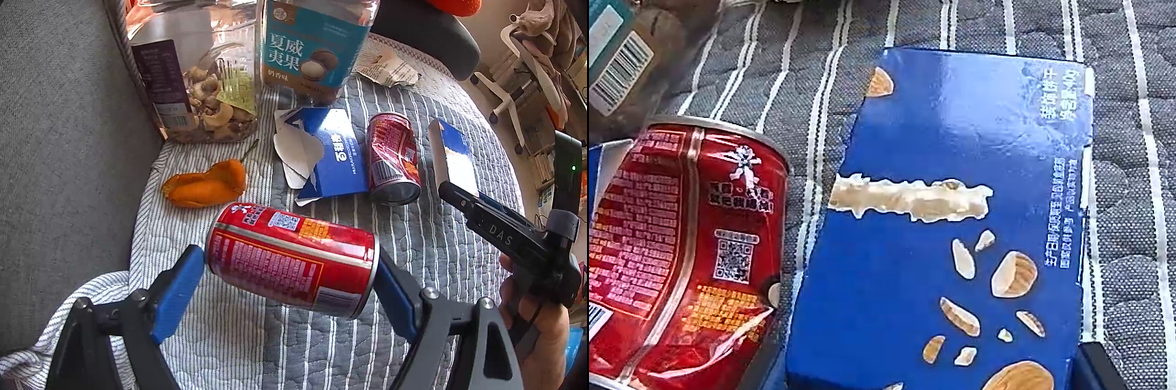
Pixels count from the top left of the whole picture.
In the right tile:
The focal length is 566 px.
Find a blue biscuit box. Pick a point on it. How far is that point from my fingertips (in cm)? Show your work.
Where the fingertips would meet: pixel (937, 366), depth ~ 12.9 cm
Blue biscuit box: pixel (938, 246), depth ~ 11.4 cm
Ahead = object depth - fingertip depth = 11.4 - 12.9 = -1.5 cm
Right of the fingertips ~ 0.0 cm
Down from the fingertips ~ -3.0 cm
Straight-line distance = sqrt(ahead**2 + right**2 + down**2) = sqrt((-1.5)**2 + 0.0**2 + (-3.0)**2) = 3.4 cm
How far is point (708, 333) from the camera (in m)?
0.13
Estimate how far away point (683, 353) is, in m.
0.13
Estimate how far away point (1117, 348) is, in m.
0.14
